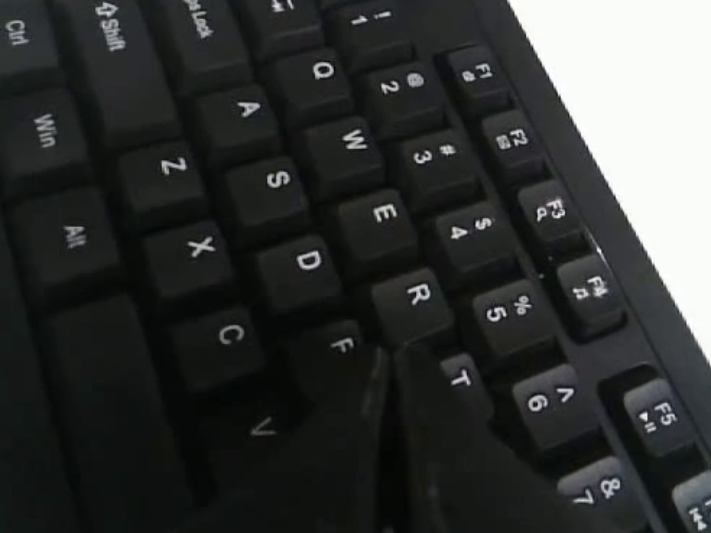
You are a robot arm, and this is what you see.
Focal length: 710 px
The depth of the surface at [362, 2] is seven inches.
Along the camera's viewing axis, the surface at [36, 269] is five inches out.
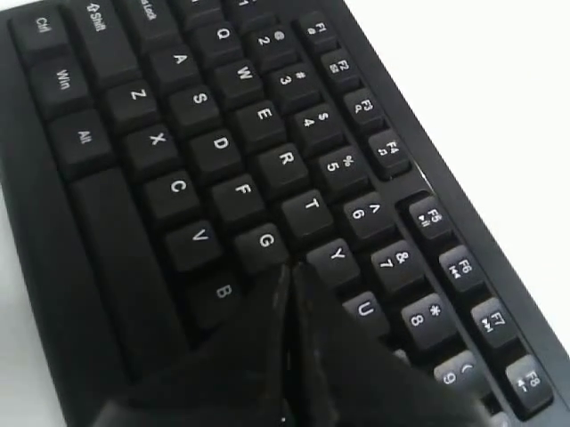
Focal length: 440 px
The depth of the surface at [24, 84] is six inches.
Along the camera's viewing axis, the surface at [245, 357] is three inches out.
